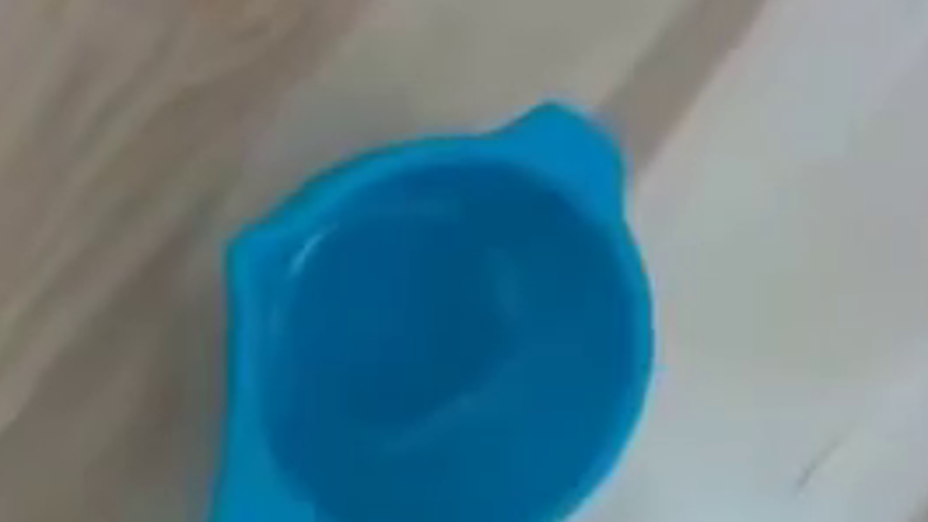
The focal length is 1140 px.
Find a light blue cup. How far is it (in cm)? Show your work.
Pixel: (439, 310)
Opposite edges: (230, 386), (617, 452)
Size in the image = √((617 − 230)² + (452 − 386)²) = 393 px
Actual size ≈ 6.0 cm
Depth = focal length × actual size / size in the image = 1140 × 6.0 / 393 = 17.4 cm
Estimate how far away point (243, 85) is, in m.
0.181
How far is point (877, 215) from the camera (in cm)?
22.2
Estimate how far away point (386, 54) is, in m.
0.186
